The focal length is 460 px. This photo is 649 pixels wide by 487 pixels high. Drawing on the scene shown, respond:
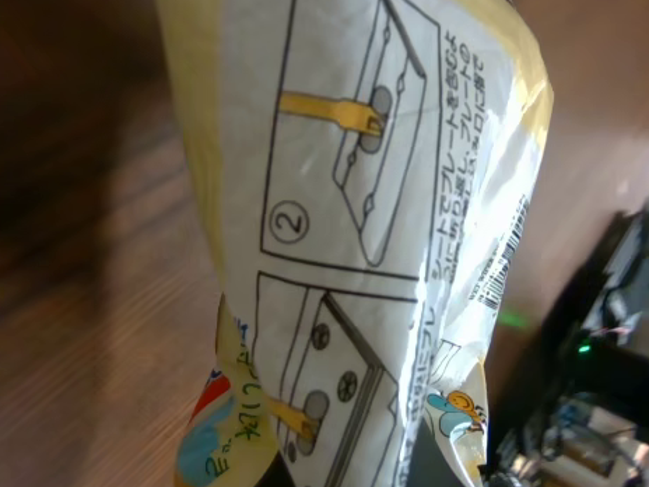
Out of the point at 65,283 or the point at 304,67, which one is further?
the point at 65,283

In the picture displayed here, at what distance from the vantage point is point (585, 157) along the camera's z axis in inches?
14.67

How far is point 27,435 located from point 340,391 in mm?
118

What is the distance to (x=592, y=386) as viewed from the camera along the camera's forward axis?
384mm

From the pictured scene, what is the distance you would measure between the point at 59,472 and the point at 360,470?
12.8 centimetres

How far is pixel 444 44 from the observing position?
69 millimetres

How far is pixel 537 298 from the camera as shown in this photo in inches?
14.85

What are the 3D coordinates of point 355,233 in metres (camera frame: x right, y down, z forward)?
(0.005, -0.001, 0.065)

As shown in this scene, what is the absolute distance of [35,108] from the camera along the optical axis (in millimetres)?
119

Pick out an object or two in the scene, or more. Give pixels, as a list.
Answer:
- barcode (502, 256)

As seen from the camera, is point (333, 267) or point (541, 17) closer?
point (333, 267)

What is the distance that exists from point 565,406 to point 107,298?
42.8 centimetres

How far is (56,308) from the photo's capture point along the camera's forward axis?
0.135 m

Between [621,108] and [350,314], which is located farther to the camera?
[621,108]

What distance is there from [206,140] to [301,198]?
1.7 cm

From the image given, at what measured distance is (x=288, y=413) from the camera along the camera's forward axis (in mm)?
69

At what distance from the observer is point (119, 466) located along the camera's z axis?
16.0 cm

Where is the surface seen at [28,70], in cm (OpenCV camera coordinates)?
(-7.2, -4.2, 11.6)
